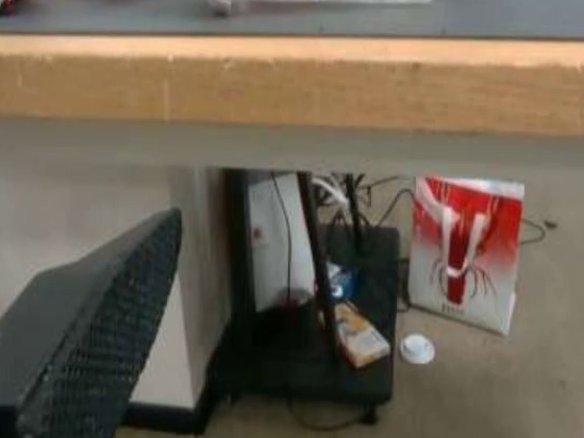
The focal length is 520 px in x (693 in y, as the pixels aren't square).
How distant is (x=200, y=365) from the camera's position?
1.16 m

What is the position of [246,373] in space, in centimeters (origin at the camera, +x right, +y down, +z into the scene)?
(-9.8, 25.8, 116.8)

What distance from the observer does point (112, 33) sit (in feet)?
0.78

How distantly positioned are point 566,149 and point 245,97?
0.395ft

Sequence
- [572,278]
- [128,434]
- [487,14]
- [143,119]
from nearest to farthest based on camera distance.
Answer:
1. [143,119]
2. [487,14]
3. [128,434]
4. [572,278]

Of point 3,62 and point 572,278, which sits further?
point 572,278

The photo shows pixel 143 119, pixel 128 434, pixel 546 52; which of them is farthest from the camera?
pixel 128 434

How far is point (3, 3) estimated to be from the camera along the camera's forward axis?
0.31 meters

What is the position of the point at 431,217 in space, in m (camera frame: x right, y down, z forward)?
(0.377, -0.003, 1.366)

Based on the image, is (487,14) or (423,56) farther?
(487,14)

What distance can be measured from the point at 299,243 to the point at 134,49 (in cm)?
103.5

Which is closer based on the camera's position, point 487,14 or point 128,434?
point 487,14

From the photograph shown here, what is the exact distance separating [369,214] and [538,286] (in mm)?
653

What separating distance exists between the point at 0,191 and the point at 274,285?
0.57 metres

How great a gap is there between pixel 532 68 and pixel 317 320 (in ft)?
3.82

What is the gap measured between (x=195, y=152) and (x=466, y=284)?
49.04 inches

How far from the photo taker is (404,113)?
0.587ft

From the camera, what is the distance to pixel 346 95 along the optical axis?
0.18 meters

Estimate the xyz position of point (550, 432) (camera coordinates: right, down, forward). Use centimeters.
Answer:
(55.9, 34.8, 106.9)

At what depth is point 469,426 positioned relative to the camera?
1.10 meters

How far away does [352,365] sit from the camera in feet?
3.82

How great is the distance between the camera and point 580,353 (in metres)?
1.26

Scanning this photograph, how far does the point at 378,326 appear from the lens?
126.0 cm
